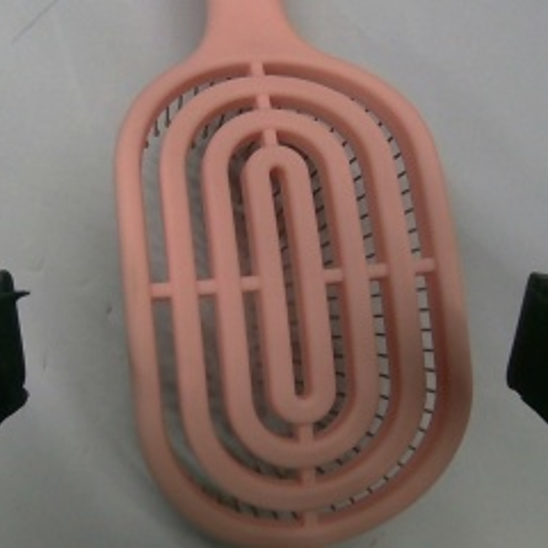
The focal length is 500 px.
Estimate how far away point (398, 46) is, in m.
0.152
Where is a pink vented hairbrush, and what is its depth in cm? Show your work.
Location: (295, 313)
Endpoints: (123, 287), (455, 253)
Apparent span = √((455 - 123)² + (287 - 253)²) = 334 px
Actual span ≈ 7.1 cm
Distance = focal length · actual span / apparent span = 500 · 7.1 / 334 = 10.6 cm
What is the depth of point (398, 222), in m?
0.110
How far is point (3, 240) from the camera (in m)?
0.140
